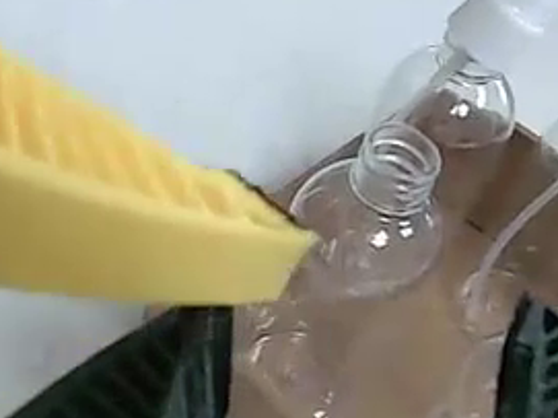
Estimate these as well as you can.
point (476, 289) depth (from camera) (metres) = 0.330
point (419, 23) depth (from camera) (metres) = 0.444
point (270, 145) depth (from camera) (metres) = 0.372
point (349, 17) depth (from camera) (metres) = 0.434
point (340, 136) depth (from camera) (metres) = 0.384
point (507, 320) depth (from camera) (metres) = 0.331
